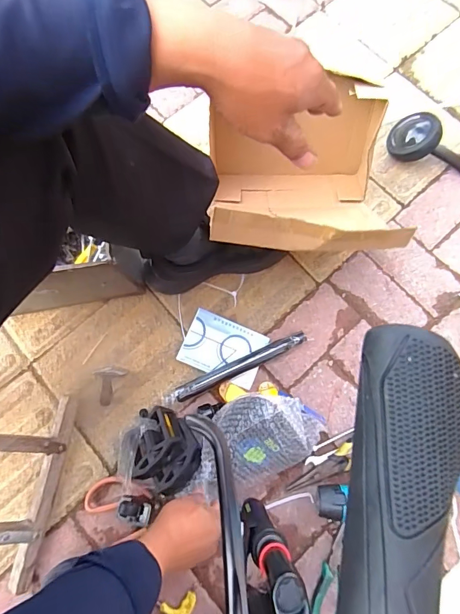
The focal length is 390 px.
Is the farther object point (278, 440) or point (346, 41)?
point (346, 41)

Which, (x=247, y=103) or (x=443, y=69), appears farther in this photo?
(x=443, y=69)

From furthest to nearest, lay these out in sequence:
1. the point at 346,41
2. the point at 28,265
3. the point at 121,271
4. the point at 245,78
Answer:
1. the point at 346,41
2. the point at 121,271
3. the point at 28,265
4. the point at 245,78

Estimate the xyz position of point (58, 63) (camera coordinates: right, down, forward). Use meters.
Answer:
(-0.109, -0.157, 0.246)

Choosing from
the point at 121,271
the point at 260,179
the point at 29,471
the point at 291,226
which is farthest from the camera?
the point at 260,179

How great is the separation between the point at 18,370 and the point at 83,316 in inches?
5.79

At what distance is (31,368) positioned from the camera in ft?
2.502

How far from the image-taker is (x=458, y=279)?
29.91 inches

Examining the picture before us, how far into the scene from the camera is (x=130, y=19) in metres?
0.236

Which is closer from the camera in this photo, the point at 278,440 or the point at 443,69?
the point at 278,440

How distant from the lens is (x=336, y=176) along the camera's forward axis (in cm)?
81.3

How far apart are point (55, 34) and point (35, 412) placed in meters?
0.662

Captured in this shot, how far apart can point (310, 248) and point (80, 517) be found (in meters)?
0.577

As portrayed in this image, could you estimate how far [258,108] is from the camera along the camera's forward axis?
28.3cm

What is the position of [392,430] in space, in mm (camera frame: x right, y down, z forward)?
(56, 41, 135)

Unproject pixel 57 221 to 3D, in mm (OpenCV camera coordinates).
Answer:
(-181, -93, 423)

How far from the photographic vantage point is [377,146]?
83.4 cm

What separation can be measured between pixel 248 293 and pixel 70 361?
0.355 meters

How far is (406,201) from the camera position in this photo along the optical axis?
0.802 metres

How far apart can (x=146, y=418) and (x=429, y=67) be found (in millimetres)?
1006

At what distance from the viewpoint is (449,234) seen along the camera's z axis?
78.2cm

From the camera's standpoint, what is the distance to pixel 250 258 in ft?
2.330

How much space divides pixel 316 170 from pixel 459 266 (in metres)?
0.357
